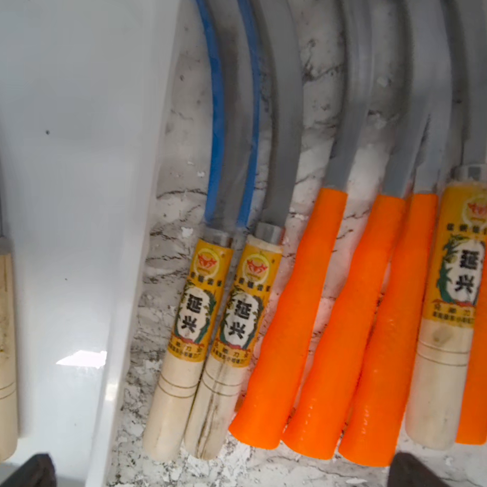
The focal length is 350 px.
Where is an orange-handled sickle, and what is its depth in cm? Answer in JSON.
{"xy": [312, 431], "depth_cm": 20.4}
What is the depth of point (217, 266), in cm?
18.7
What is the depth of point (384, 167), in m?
0.19
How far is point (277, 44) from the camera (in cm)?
17.4
